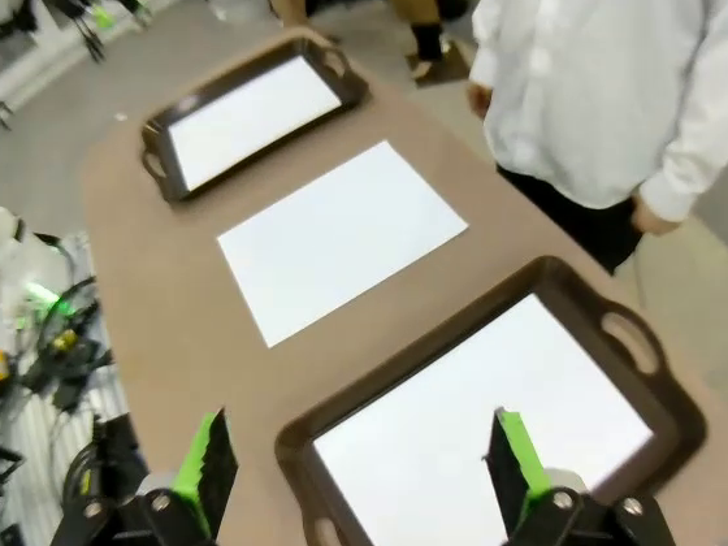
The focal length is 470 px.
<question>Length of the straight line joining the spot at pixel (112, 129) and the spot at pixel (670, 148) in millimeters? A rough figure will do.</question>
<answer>2842 mm</answer>
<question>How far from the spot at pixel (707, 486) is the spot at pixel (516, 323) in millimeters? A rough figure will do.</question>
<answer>296 mm</answer>
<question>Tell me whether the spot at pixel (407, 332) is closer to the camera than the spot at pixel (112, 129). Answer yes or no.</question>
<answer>yes</answer>
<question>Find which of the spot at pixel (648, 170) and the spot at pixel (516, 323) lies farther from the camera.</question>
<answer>the spot at pixel (648, 170)</answer>
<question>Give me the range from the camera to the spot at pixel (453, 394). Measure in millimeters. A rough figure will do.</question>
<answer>480 mm</answer>
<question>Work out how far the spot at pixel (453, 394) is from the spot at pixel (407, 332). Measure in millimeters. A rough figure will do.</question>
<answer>93 mm</answer>
